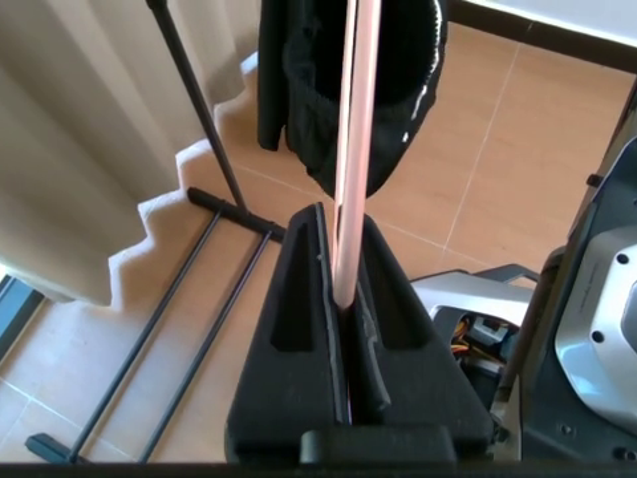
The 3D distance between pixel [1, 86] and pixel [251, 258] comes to 28.2 inches.
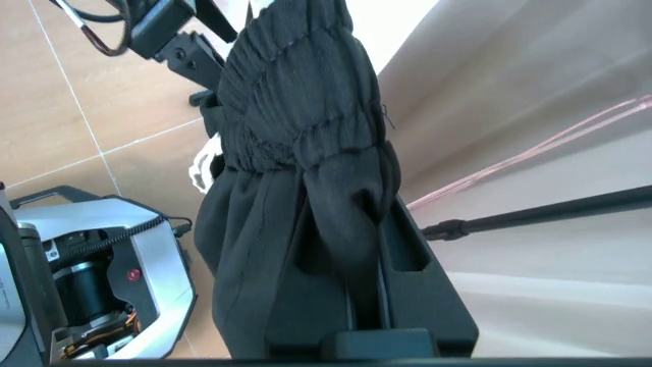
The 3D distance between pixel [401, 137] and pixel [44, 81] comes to 46.4 inches.
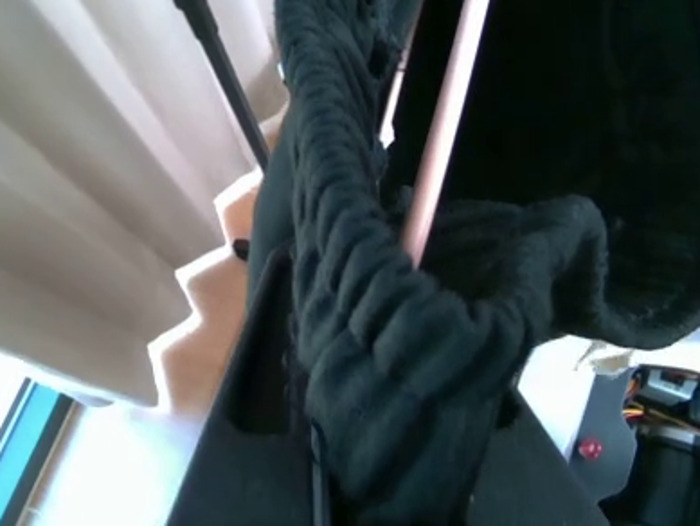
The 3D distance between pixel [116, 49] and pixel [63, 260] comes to 12.6 inches.
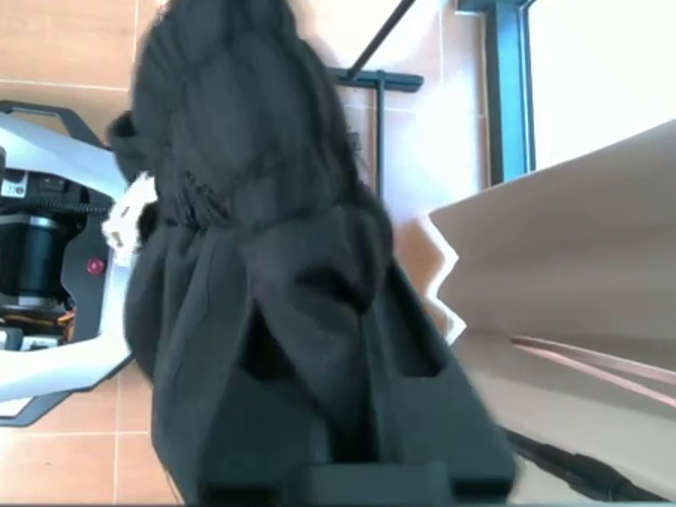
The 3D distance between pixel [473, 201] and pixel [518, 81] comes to 17.9 inches.
